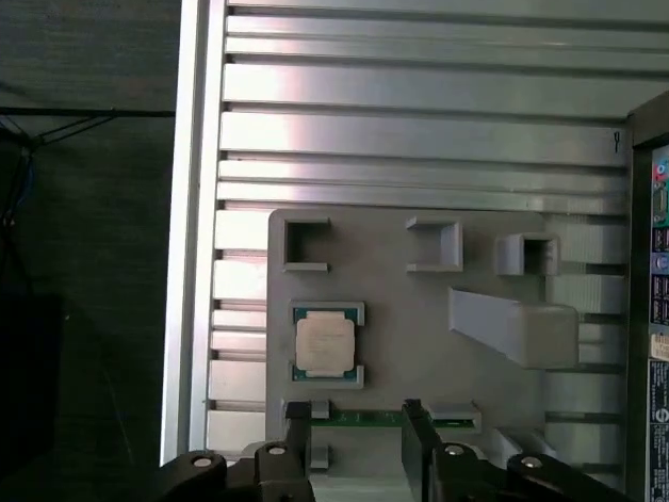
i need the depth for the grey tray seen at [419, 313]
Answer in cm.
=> Maybe 32.9 centimeters.
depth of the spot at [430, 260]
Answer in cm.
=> Somewhere near 33.1 centimeters.
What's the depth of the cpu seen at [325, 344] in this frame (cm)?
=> Around 31.3 centimeters.
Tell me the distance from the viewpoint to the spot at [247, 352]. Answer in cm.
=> Close to 33.6 centimeters.
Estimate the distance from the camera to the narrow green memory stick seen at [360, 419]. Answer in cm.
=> 31.2 centimeters, roughly.
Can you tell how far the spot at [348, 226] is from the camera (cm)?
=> Around 33.2 centimeters.
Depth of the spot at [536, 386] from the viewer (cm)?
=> Somewhere near 33.0 centimeters.
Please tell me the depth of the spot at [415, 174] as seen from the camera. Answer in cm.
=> Its depth is about 34.1 centimeters.
